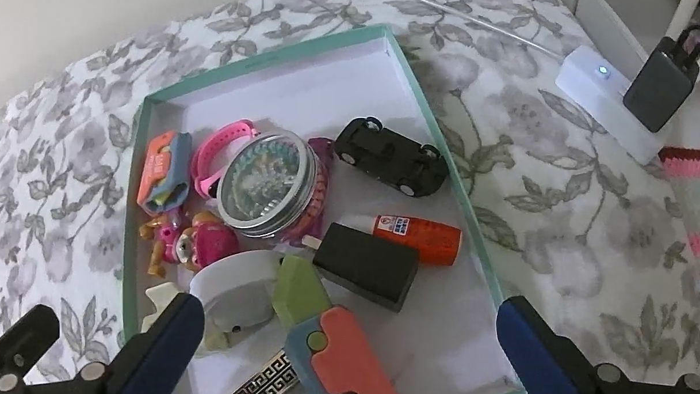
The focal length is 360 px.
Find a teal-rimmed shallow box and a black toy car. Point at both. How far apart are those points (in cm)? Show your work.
Teal-rimmed shallow box: at (438, 349), depth ≈ 19.1 cm
Black toy car: at (390, 157), depth ≈ 22.5 cm
Offset across the image ≈ 11.8 cm
Depth offset = 22.5 − 19.1 = 3.4 cm
Total distance = √(offset across the image² + depth offset²) = √(11.8² + 3.4²) = 12.3 cm
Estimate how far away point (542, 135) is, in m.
0.250
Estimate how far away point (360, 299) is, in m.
0.210
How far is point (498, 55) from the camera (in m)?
0.293
